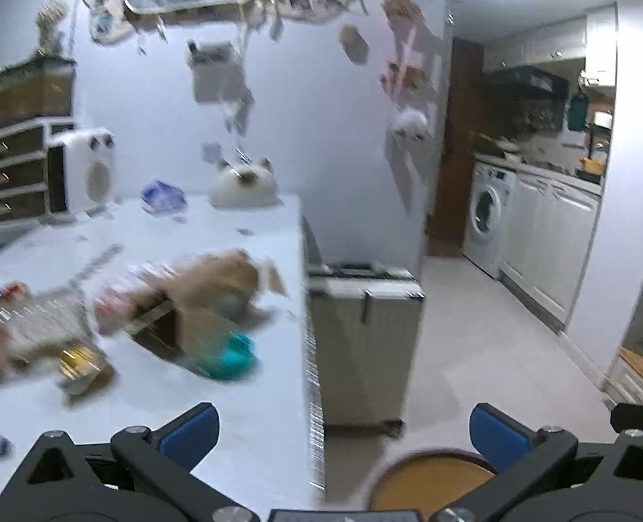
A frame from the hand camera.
Operator: i need the depth for the spot at pixel (x=175, y=519)
Reply in plain English.
Robot: I'd estimate 0.05m.
Operator: Report the depth value at the spot at pixel (x=464, y=343). Reply in plain English.
Robot: Its depth is about 1.77m.
Operator: Relative to the camera, is the spot at pixel (x=316, y=301) nearer than the spot at pixel (x=495, y=107)? Reply YES or NO.
Robot: YES
Operator: what depth is the spot at pixel (x=511, y=379) at
Reply in plain English.
Robot: The depth is 1.48m.
Operator: How far is the spot at pixel (x=495, y=107) away from the spot at pixel (x=256, y=422)? Reply in plain English.
Robot: 3.50m
Operator: how far away is the spot at pixel (x=256, y=422) from the camera in this shot
Reply in plain English.
Robot: Approximately 0.26m.
Operator: please estimate depth for the spot at pixel (x=570, y=284)
Reply in plain English.
Robot: That's 1.76m.
